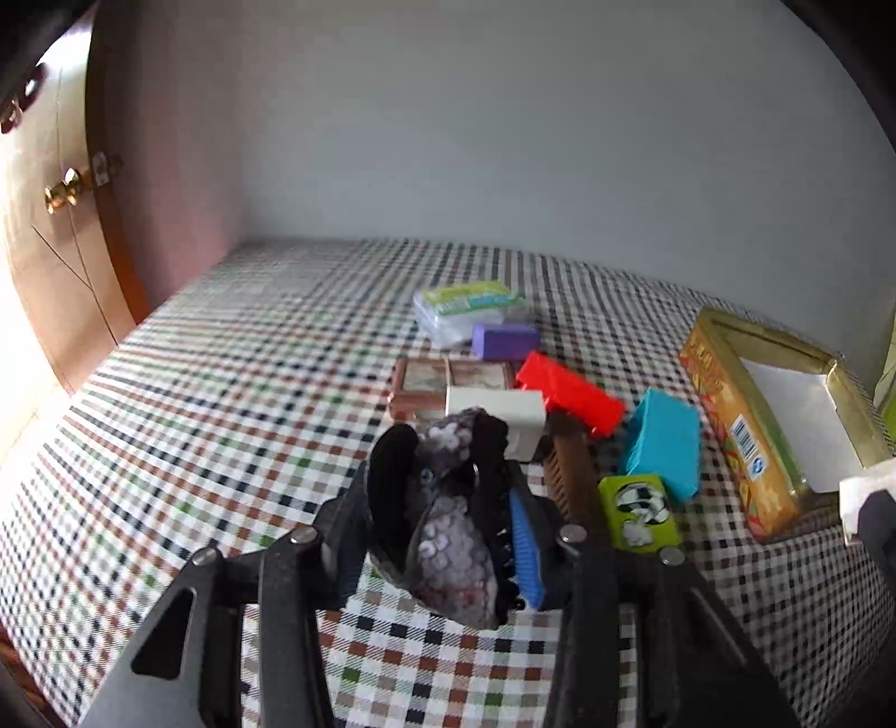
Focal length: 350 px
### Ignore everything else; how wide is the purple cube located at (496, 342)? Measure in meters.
About 0.023 meters across.

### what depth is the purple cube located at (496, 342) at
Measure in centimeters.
Looks like 21.3 centimeters.

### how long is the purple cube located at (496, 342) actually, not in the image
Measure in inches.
I'd guess 1.7 inches.

